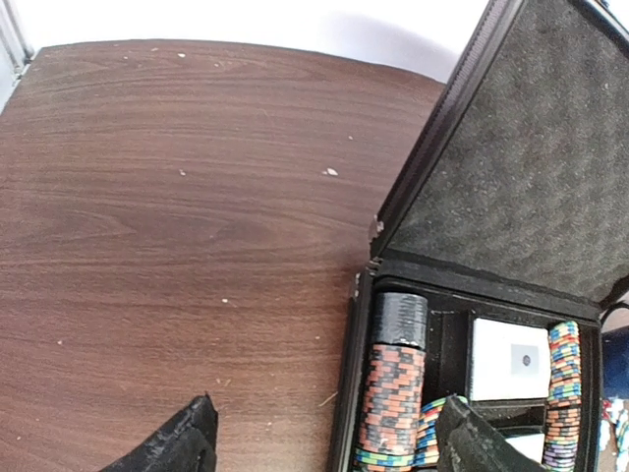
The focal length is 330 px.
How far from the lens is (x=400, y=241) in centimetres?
22.0

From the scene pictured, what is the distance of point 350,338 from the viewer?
22.0cm

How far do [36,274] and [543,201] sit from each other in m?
0.374

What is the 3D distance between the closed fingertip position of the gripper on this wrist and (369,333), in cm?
12.5

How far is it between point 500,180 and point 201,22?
346 mm

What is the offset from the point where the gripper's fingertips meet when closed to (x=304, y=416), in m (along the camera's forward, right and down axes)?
(0.114, -0.014, 0.065)

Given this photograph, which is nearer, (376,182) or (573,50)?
(573,50)

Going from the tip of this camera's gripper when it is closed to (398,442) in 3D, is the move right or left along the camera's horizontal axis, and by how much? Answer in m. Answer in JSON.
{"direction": "right", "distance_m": 0.044}

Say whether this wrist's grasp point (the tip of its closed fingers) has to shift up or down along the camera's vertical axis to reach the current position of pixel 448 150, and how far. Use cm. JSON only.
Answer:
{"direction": "up", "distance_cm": 10.6}

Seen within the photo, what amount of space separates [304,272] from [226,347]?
79mm

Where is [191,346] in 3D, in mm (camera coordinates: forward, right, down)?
(205, -89, 68)

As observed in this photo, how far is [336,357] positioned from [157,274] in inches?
5.57

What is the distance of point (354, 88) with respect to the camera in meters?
0.335

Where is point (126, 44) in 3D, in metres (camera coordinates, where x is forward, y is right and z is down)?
(0.285, -0.226, -0.230)

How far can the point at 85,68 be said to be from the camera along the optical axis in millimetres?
261

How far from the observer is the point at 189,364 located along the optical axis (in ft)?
0.658

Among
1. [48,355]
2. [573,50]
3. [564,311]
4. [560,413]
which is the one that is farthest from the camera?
[564,311]

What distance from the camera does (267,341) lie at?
0.723 ft

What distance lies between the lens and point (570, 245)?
22.1 centimetres

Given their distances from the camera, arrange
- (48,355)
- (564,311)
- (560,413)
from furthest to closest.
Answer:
(564,311), (560,413), (48,355)

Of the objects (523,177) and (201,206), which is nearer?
(523,177)

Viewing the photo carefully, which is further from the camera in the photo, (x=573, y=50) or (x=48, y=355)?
(x=48, y=355)

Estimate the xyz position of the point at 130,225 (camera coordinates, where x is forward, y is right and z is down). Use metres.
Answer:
(0.222, -0.146, -0.015)

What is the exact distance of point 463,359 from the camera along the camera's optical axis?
232 millimetres

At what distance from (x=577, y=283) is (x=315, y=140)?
0.953 feet

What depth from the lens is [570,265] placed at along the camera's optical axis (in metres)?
0.239

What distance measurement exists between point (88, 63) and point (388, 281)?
38.0cm
